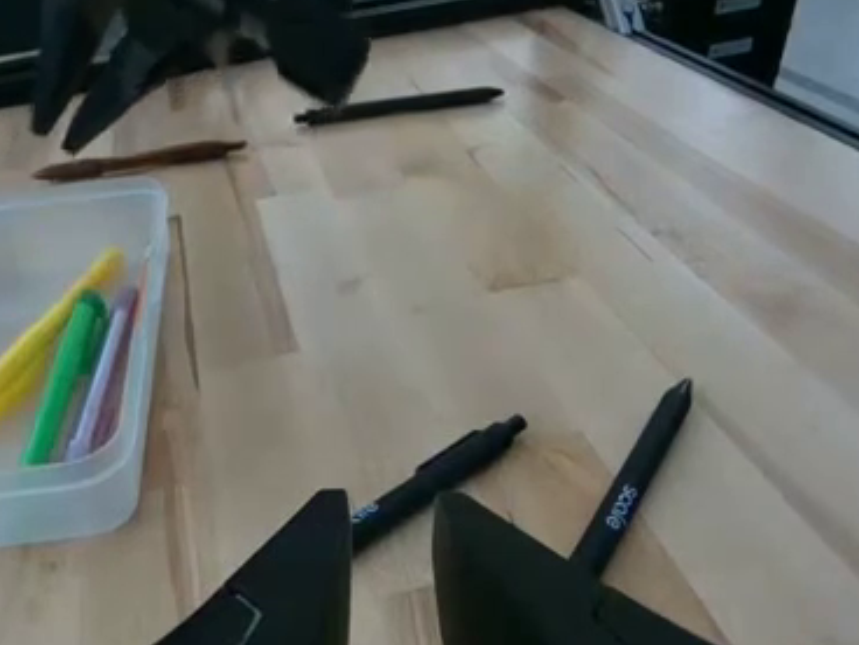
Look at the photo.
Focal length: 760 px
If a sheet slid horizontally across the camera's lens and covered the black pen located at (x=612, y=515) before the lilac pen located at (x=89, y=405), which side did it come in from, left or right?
Right.
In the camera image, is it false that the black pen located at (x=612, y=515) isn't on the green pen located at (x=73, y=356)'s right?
Yes.
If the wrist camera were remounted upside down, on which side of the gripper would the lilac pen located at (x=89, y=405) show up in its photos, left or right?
Right.
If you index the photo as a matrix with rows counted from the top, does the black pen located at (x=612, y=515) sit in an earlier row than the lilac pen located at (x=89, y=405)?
No.
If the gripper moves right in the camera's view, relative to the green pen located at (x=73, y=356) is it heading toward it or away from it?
Away from it.
